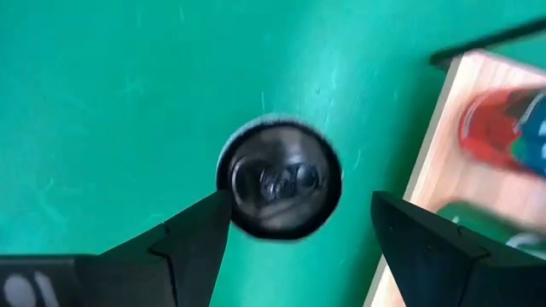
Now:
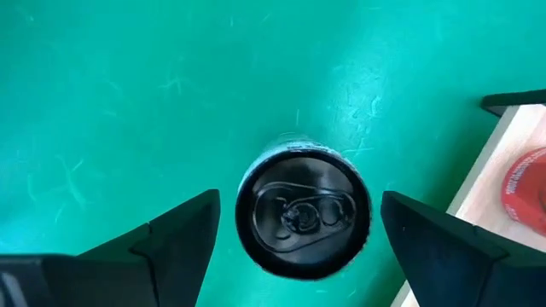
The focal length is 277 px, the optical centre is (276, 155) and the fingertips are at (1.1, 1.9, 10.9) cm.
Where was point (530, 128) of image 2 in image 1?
[473, 77]
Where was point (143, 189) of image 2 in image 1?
[121, 199]
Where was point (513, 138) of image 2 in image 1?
[460, 88]
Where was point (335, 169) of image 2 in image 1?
[306, 137]
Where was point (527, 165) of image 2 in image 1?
[475, 109]
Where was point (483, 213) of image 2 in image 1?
[446, 159]
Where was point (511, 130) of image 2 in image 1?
[458, 81]
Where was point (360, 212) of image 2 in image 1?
[332, 175]
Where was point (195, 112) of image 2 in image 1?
[160, 112]
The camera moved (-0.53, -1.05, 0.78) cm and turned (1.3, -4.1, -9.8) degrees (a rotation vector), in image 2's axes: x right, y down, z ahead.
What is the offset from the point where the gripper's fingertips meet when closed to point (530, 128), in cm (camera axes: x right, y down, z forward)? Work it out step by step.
Same point in image 1: (473, 77)
Lens distortion: small
Without the rotation = (473, 77) rotated by (-1.3, 4.1, 9.8) degrees = (514, 118)
Parallax in x = 514 - 530 = -16 px
Pixels from centre = 514 - 276 = 238 px
Depth = (focal length * move right - pixels from centre * move ahead) / parallax = (277 * (-0.53) - 238 * 0.78) / (-16) = (-146.81 - 185.64) / (-16) = -332.45 / (-16) = 20.8 cm
Right of the camera ≈ 19.3 cm
Down from the camera ≈ -2.0 cm
Offset = (right, down, depth) - fingertips = (19.3, -2.0, 20.8) - (1.1, 1.9, 10.9) = (18.2, -3.9, 9.9) cm
Between the fingers? no
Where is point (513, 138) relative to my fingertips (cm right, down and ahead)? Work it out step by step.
Same point in image 1: (460, 88)
Lens distortion: small
Without the rotation = (460, 88) rotated by (-1.3, 4.1, 9.8) degrees = (498, 127)
Parallax in x = 498 - 513 = -15 px
Pixels from centre = 498 - 276 = 222 px
Depth = (focal length * move right - pixels from centre * move ahead) / parallax = (277 * (-0.53) - 222 * 0.78) / (-15) = (-146.81 - 173.16) / (-15) = -319.97 / (-15) = 21.3 cm
Right of the camera ≈ 18.5 cm
Down from the camera ≈ -1.3 cm
Offset = (right, down, depth) - fingertips = (18.5, -1.3, 21.3) - (1.1, 1.9, 10.9) = (17.4, -3.2, 10.4) cm
Between the fingers? no
